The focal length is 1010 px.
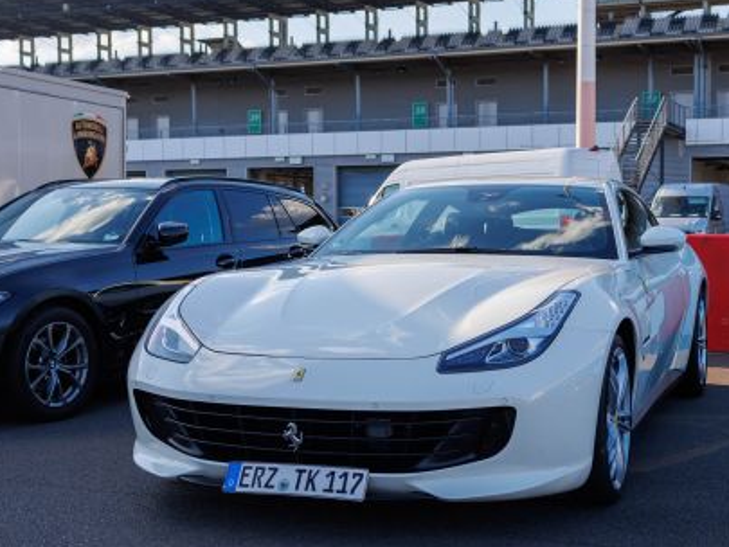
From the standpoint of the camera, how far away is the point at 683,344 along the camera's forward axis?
605cm

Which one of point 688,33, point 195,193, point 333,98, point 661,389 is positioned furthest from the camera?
point 333,98

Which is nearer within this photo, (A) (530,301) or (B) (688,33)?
(A) (530,301)

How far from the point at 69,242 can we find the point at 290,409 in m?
3.71

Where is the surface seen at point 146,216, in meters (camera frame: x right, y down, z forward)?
(-1.47, -0.38, 7.05)

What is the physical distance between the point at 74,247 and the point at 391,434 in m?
3.69

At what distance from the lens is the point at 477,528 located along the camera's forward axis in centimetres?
383

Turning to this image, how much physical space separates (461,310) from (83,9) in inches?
2132

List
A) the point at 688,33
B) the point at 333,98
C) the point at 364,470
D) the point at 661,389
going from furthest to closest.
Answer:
the point at 333,98 → the point at 688,33 → the point at 661,389 → the point at 364,470

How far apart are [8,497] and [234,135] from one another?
145 feet

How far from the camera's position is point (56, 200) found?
7534mm

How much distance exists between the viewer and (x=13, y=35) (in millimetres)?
59532

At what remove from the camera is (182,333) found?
416cm

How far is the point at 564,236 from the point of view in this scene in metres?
4.91

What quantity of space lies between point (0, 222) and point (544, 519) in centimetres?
500

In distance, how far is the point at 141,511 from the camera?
4150mm

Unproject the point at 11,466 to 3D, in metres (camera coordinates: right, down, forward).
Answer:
(-1.68, 0.93, 4.98)

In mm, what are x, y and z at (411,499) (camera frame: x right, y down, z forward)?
(168, 810, 3609)

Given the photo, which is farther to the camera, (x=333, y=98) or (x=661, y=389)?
(x=333, y=98)

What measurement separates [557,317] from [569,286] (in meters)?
0.25

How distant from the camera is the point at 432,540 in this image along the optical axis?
145 inches

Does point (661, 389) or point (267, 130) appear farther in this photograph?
point (267, 130)

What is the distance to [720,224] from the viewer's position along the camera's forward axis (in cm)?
2606
